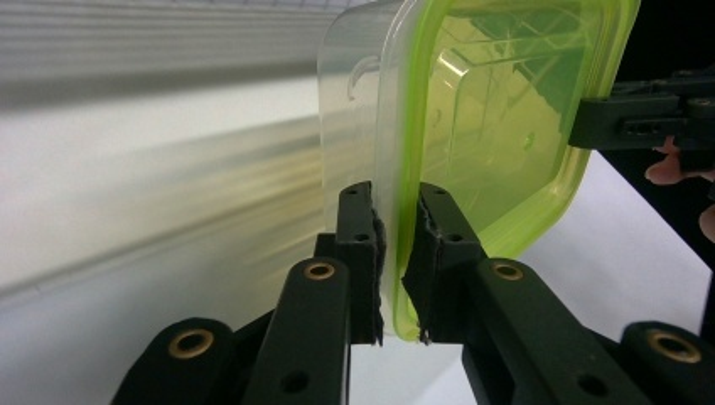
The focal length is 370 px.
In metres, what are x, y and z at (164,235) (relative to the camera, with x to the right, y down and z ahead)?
(-0.082, 0.014, 0.155)

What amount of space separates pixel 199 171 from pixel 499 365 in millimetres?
157

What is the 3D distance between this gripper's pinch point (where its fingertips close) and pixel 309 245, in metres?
0.093

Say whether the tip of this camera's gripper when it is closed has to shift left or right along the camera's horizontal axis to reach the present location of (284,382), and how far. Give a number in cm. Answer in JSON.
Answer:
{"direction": "left", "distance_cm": 1.9}

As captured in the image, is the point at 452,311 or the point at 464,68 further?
the point at 464,68

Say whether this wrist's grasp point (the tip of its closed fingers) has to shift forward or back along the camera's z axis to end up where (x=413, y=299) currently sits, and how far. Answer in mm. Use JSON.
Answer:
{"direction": "back", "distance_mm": 22}

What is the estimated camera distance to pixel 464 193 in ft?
0.565

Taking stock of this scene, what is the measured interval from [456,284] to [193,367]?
53 millimetres

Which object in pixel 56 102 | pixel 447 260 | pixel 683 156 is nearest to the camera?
pixel 447 260

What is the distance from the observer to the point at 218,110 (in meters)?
0.202

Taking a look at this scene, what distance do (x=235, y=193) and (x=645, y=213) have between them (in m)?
0.453

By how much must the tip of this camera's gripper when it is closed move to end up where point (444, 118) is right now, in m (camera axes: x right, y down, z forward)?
(0.025, -0.041, 0.032)

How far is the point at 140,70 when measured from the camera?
0.193 m

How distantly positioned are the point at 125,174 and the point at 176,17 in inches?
4.92

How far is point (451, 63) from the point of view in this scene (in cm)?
13.7

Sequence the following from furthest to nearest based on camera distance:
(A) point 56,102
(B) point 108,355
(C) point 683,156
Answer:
(C) point 683,156, (A) point 56,102, (B) point 108,355

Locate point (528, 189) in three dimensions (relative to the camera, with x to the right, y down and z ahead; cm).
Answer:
(9.2, -0.7, 19.6)

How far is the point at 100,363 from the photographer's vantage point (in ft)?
0.431

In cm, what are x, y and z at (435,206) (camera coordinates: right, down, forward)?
(2.0, 0.1, 9.3)

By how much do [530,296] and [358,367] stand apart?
0.127m

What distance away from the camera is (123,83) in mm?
183

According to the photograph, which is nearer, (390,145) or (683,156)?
(390,145)

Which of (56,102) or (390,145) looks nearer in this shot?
(390,145)

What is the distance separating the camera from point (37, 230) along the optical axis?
13.3 centimetres

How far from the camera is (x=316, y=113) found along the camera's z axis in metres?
0.237

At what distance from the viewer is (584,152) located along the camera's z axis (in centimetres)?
19.3

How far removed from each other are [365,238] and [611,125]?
15.7cm
